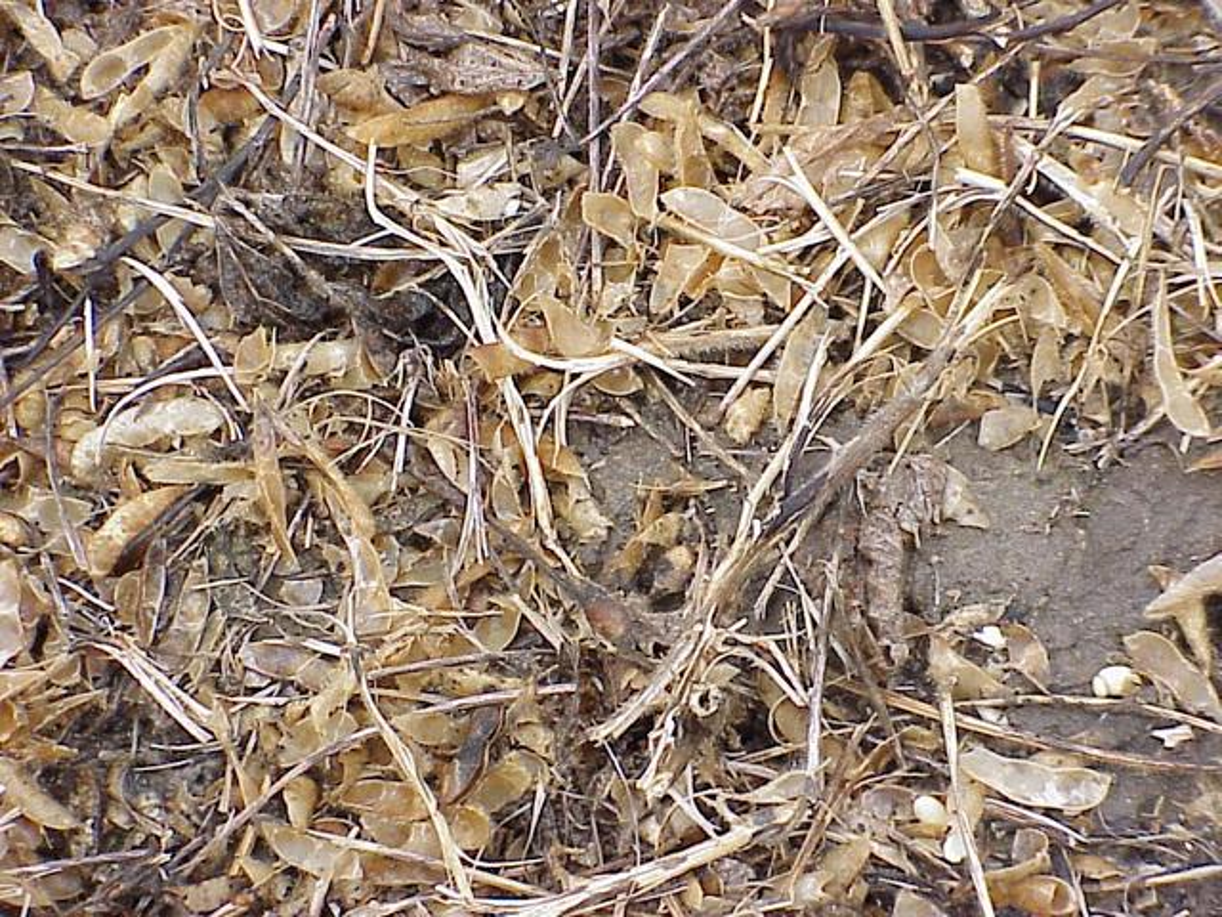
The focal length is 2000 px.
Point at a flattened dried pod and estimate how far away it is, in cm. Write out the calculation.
Location: (1035, 782)
Opposite edges: (959, 763), (1106, 795)
Size in pixels = √((1106 − 959)² + (795 − 763)²) = 150 px
Actual size ≈ 3.5 cm
Distance from the camera = focal length × actual size / size in pixels = 2000 × 3.5 / 150 = 46.7 cm
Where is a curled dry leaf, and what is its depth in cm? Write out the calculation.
Location: (1173, 375)
Opposite edges: (1159, 281), (1190, 434)
Size in pixels = √((1190 − 1159)² + (434 − 281)²) = 156 px
Actual size ≈ 3.6 cm
Distance from the camera = focal length × actual size / size in pixels = 2000 × 3.6 / 156 = 46.2 cm
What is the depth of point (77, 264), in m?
0.512
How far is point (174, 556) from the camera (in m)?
0.510
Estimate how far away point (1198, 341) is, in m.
0.468
